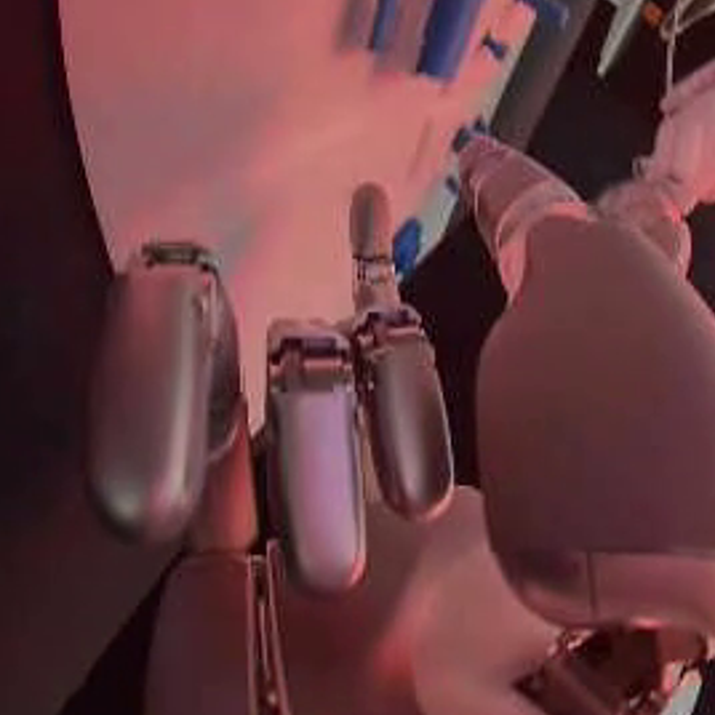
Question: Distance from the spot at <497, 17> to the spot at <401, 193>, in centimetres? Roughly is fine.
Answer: approximately 14 cm

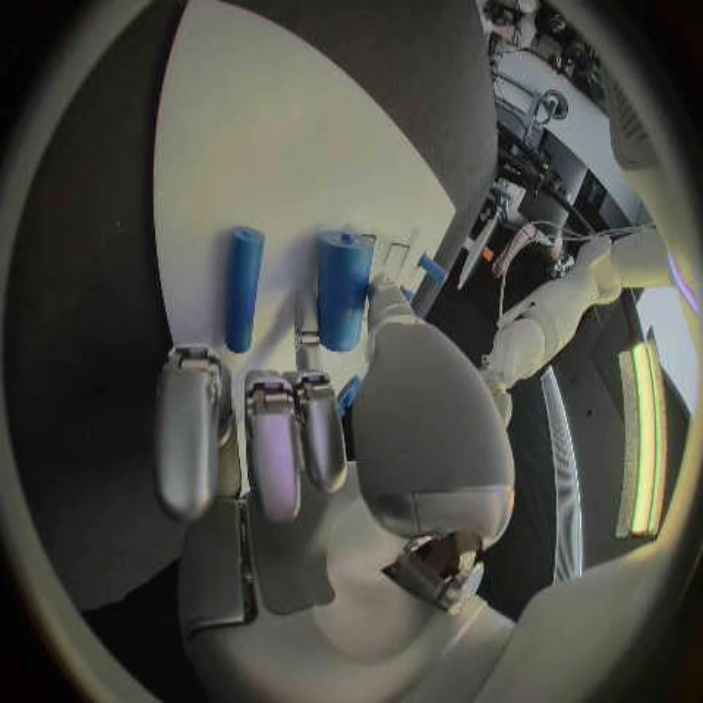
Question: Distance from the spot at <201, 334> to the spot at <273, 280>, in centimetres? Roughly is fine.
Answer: approximately 5 cm

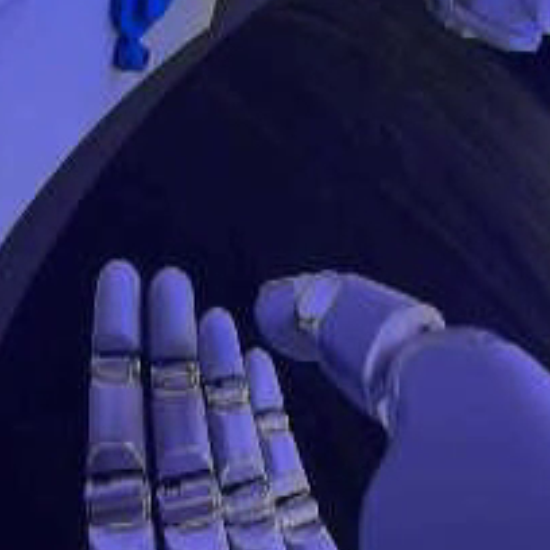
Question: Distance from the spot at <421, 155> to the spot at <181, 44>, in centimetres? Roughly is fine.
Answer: approximately 111 cm

